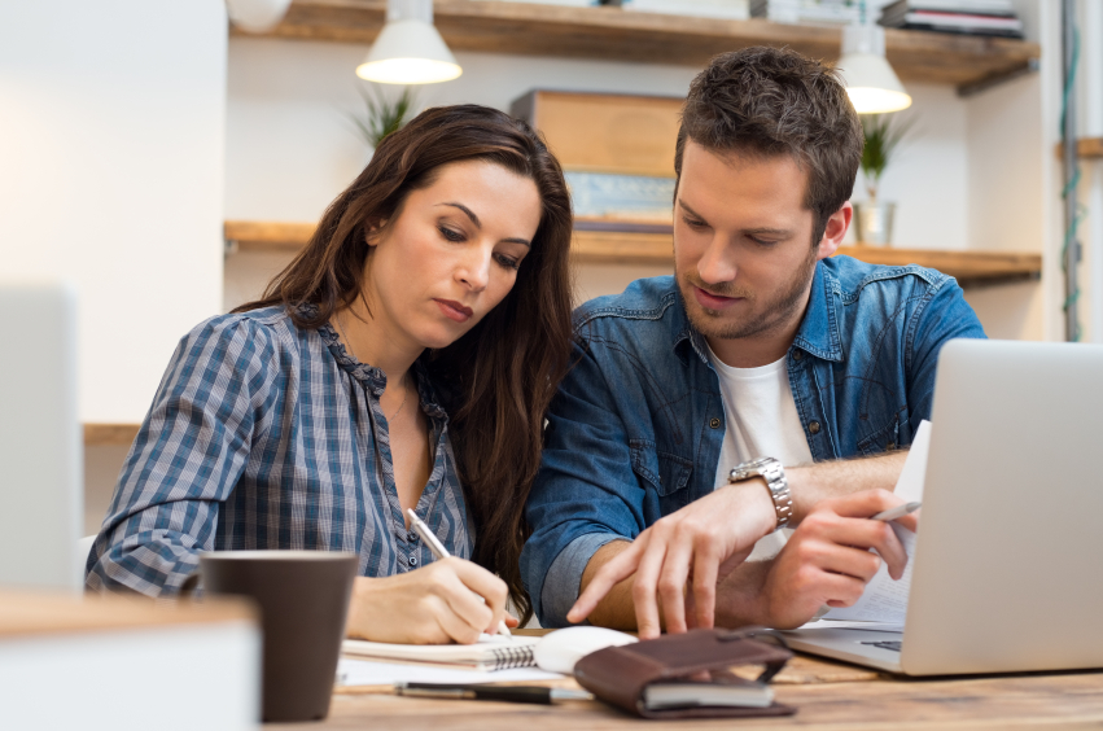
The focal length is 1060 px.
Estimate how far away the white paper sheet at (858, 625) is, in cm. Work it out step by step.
Edge pixels: (805, 623), (903, 627)
True size ≈ 10.6 cm
Apparent size = √((903 − 805)² + (627 − 623)²) = 98 px
Depth = focal length × true size ÷ apparent size = 1060 × 10.6 ÷ 98 = 114.7 cm
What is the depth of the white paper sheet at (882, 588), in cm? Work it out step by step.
Edge pixels: (929, 420), (828, 620)
True size ≈ 22.6 cm
Apparent size = √((929 − 828)² + (620 − 420)²) = 224 px
Depth = focal length × true size ÷ apparent size = 1060 × 22.6 ÷ 224 = 106.9 cm
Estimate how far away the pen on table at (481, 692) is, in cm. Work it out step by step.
Edge pixels: (395, 687), (593, 698)
True size ≈ 13.7 cm
Apparent size = √((593 − 395)² + (698 − 687)²) = 198 px
Depth = focal length × true size ÷ apparent size = 1060 × 13.7 ÷ 198 = 73.3 cm
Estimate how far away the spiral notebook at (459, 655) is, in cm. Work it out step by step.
Edge pixels: (341, 652), (534, 652)
True size ≈ 16.0 cm
Apparent size = 534 − 341 = 193 px
Depth = focal length × true size ÷ apparent size = 1060 × 16.0 ÷ 193 = 87.9 cm
